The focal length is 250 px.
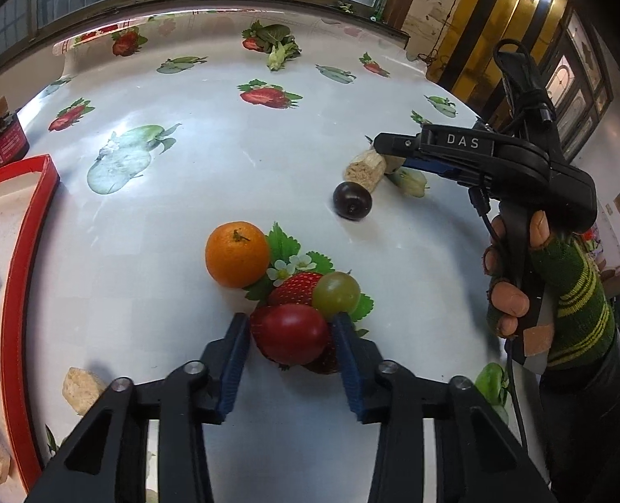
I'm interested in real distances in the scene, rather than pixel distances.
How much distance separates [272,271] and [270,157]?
0.104 metres

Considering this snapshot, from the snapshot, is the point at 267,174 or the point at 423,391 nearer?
the point at 423,391

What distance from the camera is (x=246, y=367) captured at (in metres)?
0.115

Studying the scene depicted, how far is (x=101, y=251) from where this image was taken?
120 millimetres

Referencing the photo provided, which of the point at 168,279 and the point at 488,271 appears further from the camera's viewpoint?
the point at 488,271

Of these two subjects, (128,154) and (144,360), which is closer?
(144,360)

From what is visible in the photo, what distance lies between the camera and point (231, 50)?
0.345 meters

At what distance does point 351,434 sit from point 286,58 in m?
0.524

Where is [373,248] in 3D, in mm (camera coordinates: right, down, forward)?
(45, -2, 176)

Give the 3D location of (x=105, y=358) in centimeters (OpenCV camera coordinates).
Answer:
(-10.6, 5.7, 9.2)

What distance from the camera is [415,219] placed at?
0.207 meters

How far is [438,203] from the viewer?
9.11 inches

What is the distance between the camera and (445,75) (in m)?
1.020

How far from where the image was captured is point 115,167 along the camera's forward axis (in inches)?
6.10

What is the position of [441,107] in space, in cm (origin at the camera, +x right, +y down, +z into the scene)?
(29.7, -31.5, 44.2)

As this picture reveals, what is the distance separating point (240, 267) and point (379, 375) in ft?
0.259

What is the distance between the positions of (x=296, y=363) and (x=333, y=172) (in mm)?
157

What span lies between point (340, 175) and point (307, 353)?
0.152 meters

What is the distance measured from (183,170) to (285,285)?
118 mm

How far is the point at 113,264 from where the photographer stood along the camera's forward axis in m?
0.119

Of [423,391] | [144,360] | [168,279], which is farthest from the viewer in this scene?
[168,279]

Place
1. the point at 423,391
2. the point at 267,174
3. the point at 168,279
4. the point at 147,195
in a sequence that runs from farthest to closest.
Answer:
the point at 267,174
the point at 147,195
the point at 168,279
the point at 423,391

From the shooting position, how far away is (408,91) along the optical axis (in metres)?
0.432
